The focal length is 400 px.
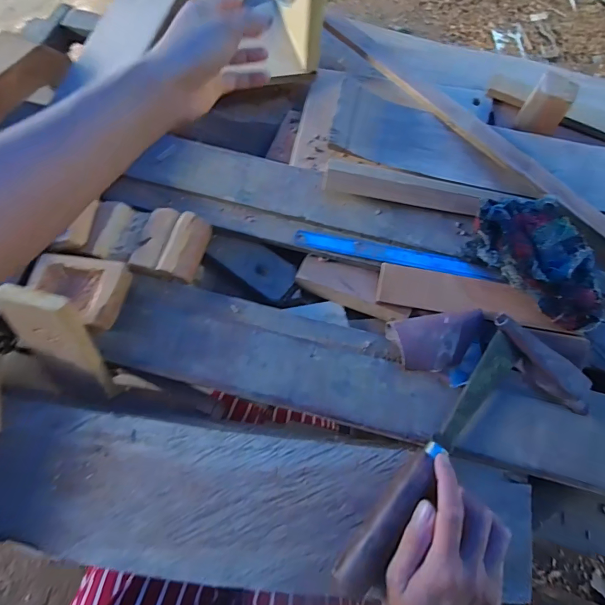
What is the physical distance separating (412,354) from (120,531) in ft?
0.990

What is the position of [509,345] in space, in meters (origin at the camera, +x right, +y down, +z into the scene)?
(0.209, 0.042, 0.383)

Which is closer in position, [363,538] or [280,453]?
[363,538]

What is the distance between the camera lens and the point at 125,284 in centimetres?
42.9

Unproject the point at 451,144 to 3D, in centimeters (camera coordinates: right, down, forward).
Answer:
(18.6, -19.7, 45.6)

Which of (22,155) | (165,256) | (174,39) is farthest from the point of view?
(165,256)

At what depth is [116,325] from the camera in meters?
0.426

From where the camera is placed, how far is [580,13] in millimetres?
1343

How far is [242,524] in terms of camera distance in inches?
15.21

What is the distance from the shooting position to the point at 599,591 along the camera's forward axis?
921 millimetres

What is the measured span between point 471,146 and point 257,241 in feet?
0.938

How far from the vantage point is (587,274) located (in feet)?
1.178

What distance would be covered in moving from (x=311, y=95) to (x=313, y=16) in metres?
0.096

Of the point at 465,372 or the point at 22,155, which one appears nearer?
the point at 22,155

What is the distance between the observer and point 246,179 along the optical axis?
1.525 feet

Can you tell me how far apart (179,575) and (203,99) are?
1.315ft

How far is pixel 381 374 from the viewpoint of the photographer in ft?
1.305

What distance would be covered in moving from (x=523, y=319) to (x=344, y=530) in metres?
0.271

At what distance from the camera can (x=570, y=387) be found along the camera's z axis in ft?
1.199

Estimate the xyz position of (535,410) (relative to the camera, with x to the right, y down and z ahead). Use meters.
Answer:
(0.233, 0.106, 0.384)

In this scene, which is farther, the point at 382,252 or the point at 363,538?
the point at 382,252

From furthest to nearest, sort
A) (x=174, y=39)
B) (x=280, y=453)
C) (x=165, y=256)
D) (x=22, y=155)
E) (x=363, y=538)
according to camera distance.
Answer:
(x=165, y=256)
(x=280, y=453)
(x=363, y=538)
(x=174, y=39)
(x=22, y=155)

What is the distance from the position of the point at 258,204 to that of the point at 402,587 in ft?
1.267
